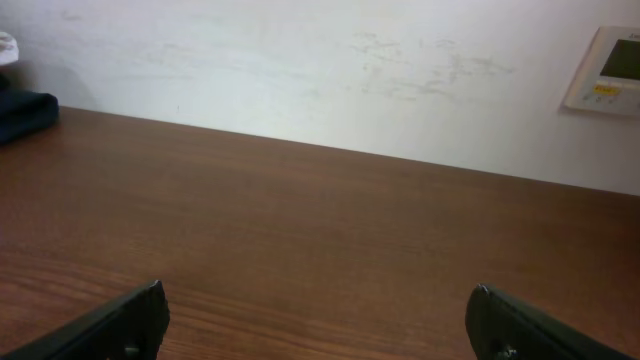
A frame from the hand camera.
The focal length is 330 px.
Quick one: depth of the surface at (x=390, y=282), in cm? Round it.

Its depth is about 34 cm.

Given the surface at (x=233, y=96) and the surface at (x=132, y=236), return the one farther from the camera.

The farther one is the surface at (x=233, y=96).

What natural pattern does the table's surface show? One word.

Woodgrain

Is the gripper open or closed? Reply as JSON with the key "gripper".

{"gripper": "open"}

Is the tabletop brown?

Yes, it's brown.

